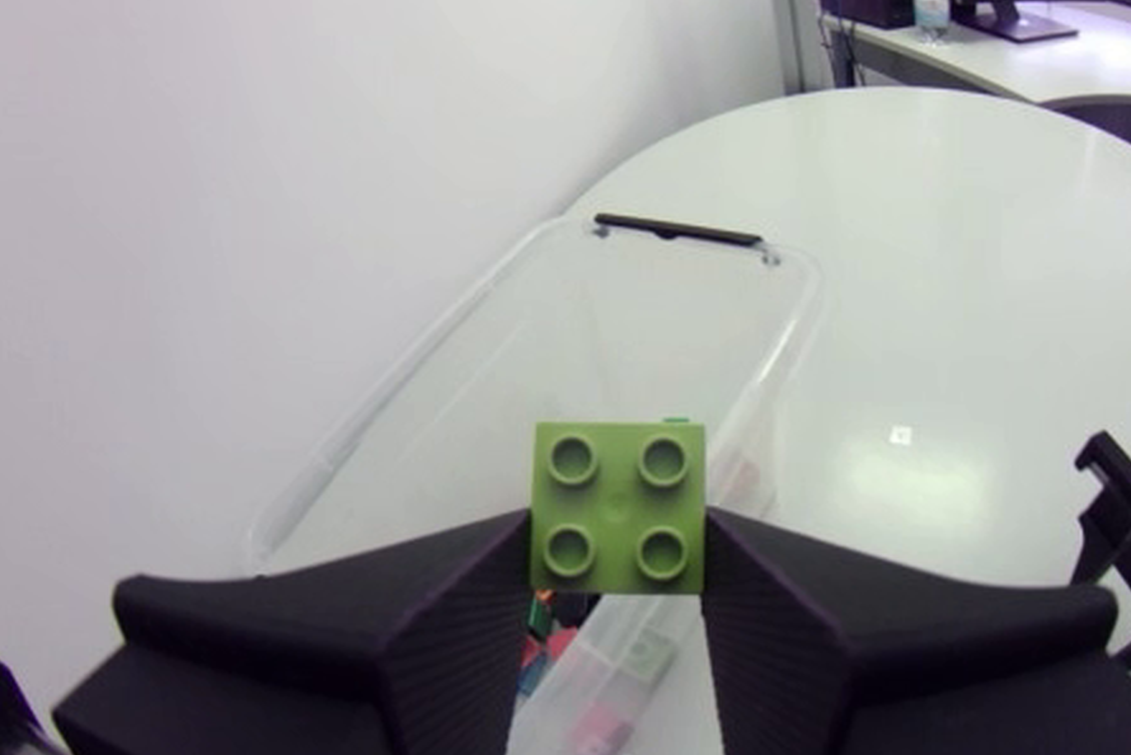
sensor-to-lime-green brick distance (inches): 3.9
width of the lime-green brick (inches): 1.2
